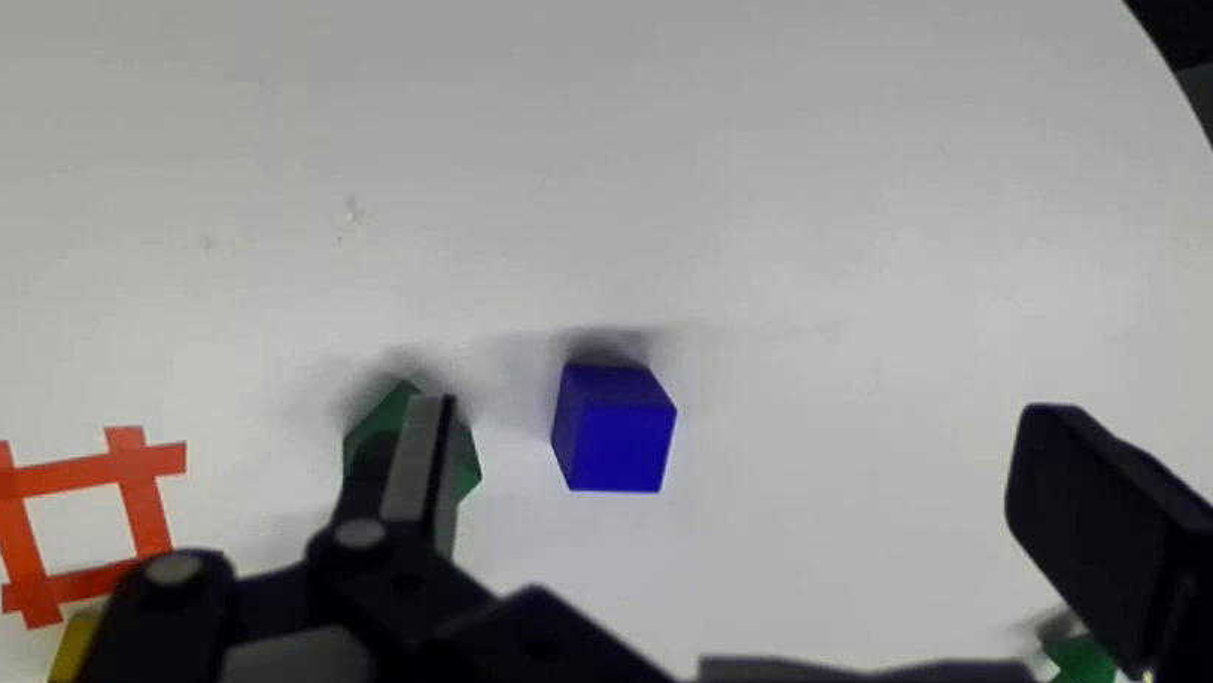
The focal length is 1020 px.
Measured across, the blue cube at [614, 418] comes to 6.2 centimetres.
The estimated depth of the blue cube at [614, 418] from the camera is 50.3 centimetres.
